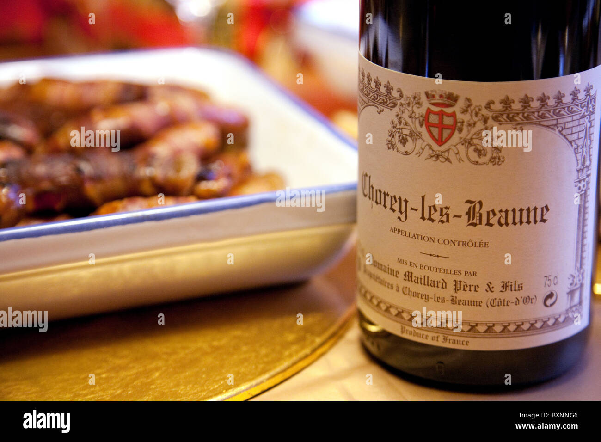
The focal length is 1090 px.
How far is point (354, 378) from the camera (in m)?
0.378
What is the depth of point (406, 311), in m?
0.363
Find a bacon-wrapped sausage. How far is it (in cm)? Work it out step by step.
Pixel: (147, 121)
Edge pixels: (39, 147), (244, 116)
Size in pixels = √((244 - 39)² + (147 - 116)²) = 207 px
Physical size ≈ 10.0 cm
Distance from the camera = focal length · physical size / size in pixels = 1090 · 10.0 / 207 = 52.7 cm
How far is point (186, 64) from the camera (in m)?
0.623
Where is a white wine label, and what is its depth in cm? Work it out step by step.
Pixel: (477, 206)
Edge pixels: (470, 83), (484, 348)
Size in pixels = √((484 - 470)² + (348 - 83)²) = 265 px
Physical size ≈ 8.5 cm
Distance from the camera = focal length · physical size / size in pixels = 1090 · 8.5 / 265 = 35.0 cm
